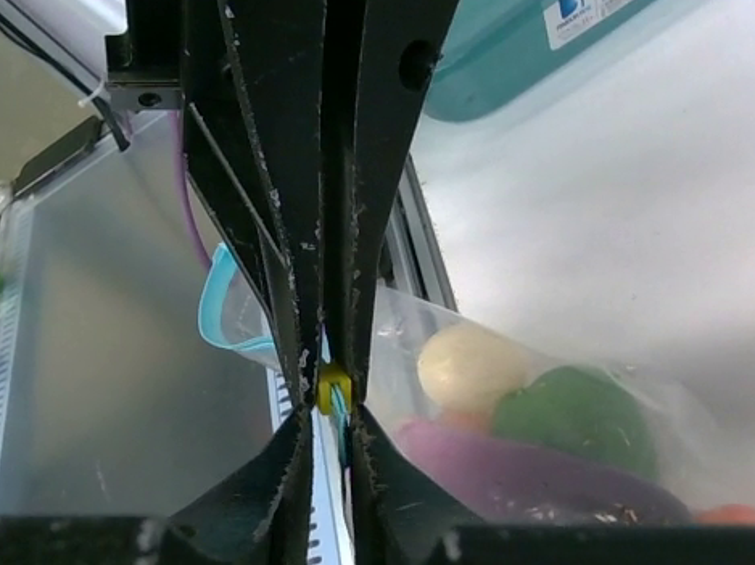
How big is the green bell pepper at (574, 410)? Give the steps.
Actual span ≈ 7.1 cm
Edges: (510, 392), (651, 433)
Span in the image = √((651 − 510)² + (433 − 392)²) = 147 px
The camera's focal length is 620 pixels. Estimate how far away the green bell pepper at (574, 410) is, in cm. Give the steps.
Depth = focal length × actual span / span in the image = 620 × 7.1 / 147 = 29.9 cm
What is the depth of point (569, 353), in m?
0.337
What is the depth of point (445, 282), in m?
0.393
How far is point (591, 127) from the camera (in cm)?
37.6
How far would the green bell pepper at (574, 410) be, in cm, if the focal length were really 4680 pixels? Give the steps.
Depth = focal length × actual span / span in the image = 4680 × 7.1 / 147 = 226.0 cm
